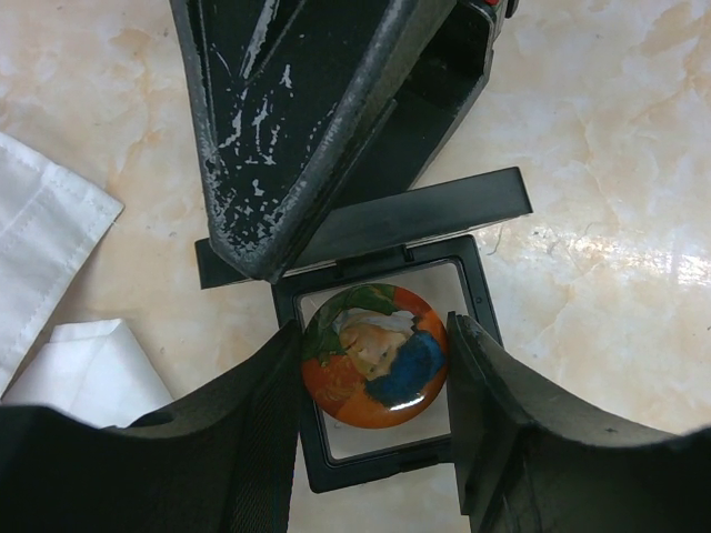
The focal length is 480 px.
1. In which direction and by how much should the end effector translate sideways to align with the fabric at 9,219? Give it in mm. Answer in JSON. Count right as positive.
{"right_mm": -139}
2. Along the approach axis only, how far from the fingertips to the fabric at 9,219? Give it in mm. Answer in JSON.
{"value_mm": 46}
3. Fingertips to the tiny round orange-rimmed pale brooch at 376,332, what's the distance? Give it in mm. Answer in JSON.
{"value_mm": 13}
